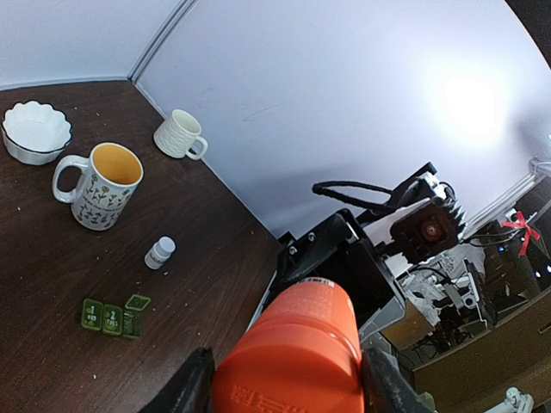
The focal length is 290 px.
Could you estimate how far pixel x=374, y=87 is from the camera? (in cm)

66.6 cm

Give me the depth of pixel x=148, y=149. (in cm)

62.9 cm

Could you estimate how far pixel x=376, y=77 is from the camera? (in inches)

25.8 in

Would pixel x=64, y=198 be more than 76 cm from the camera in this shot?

Nope

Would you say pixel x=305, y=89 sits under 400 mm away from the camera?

Nope

